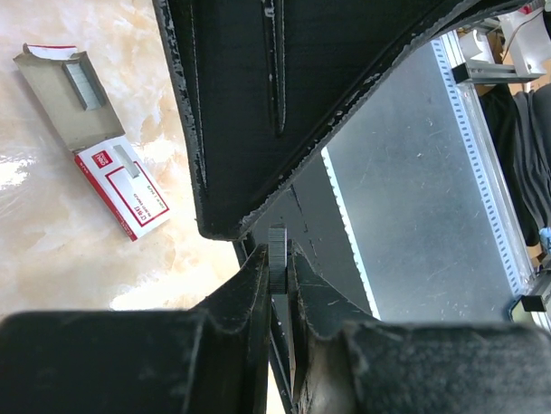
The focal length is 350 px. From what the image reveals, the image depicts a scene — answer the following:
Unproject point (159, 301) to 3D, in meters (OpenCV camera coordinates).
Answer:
(-0.085, 0.069, 0.260)

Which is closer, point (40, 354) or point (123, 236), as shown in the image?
point (40, 354)

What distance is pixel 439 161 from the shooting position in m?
0.54

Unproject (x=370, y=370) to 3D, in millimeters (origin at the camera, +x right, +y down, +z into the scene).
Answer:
(8, 14, 31)

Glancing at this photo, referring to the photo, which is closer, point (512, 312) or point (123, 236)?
point (123, 236)

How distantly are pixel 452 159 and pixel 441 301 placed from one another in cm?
23.6

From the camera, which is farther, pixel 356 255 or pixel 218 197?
pixel 356 255

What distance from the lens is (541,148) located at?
36.90 inches

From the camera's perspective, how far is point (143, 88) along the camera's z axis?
0.939 feet

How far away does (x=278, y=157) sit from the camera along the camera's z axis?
3.49 inches

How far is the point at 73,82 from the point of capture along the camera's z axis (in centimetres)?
25.2

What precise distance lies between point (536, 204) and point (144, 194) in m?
1.07

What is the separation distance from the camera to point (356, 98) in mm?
79

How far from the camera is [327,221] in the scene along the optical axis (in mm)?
371

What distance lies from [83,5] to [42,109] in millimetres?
95

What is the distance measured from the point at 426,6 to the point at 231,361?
75 millimetres

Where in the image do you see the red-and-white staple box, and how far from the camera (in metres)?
(118, 174), 0.242 metres

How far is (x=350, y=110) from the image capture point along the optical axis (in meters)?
0.08
